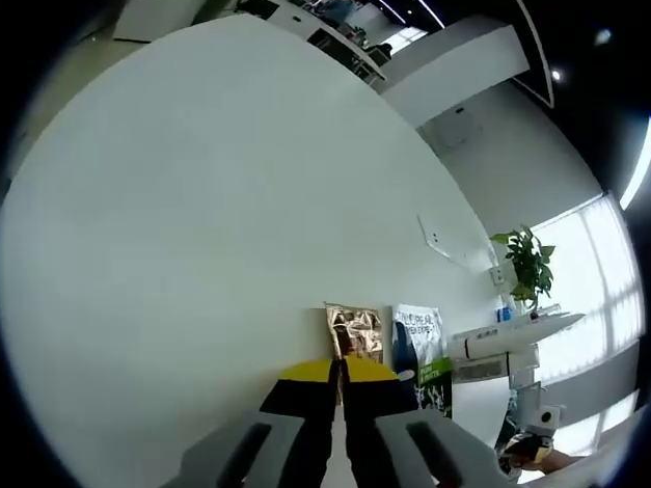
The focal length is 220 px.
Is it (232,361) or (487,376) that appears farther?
(487,376)

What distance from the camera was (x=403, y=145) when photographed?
453mm

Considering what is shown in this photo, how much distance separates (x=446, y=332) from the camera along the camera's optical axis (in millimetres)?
244

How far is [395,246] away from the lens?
22.6cm

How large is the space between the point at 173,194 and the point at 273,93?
0.566 feet

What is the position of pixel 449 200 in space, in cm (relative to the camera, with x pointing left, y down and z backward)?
(-36.8, -13.4, -57.6)

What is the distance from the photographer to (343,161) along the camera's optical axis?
22.6 cm

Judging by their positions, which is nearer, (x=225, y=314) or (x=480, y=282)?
(x=225, y=314)

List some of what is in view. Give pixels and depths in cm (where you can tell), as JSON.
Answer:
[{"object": "shiny gold crinkled sachet", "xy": [354, 332], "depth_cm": 13.3}, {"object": "white-and-green printed packet", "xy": [425, 352], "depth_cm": 18.2}, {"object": "green potted plant", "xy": [526, 266]}]

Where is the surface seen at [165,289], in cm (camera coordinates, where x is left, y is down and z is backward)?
(7.4, 1.9, -7.9)

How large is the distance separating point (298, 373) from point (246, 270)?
0.059 metres

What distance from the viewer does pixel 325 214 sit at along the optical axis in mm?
171

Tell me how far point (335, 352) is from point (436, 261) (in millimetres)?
246

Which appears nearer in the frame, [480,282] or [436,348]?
[436,348]

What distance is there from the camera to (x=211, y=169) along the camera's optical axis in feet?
0.389

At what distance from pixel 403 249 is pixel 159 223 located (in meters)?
0.228

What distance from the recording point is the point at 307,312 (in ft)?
0.412

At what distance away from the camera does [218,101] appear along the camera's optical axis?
0.465ft
